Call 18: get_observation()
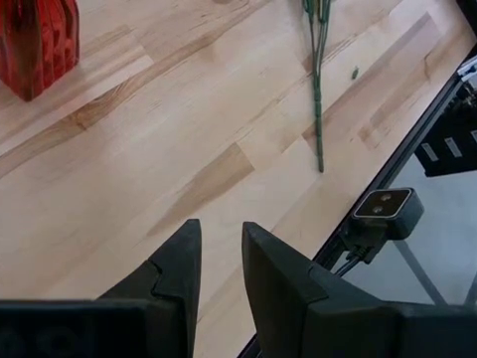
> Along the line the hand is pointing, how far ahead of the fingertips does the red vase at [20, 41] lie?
about 99 millimeters
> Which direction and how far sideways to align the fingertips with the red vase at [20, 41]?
left: 109 millimeters
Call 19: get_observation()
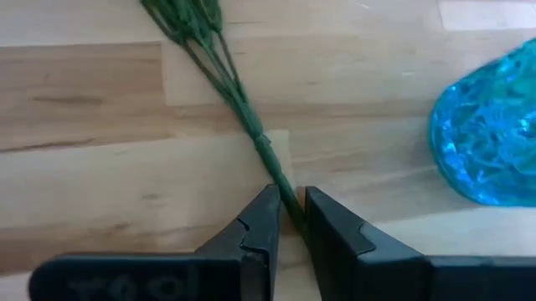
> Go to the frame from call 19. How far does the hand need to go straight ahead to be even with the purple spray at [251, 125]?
about 10 millimeters
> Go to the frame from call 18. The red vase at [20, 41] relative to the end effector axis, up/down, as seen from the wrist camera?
up: 68 millimeters
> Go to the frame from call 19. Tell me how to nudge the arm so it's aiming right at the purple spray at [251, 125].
left: 18 millimeters, then up: 28 millimeters
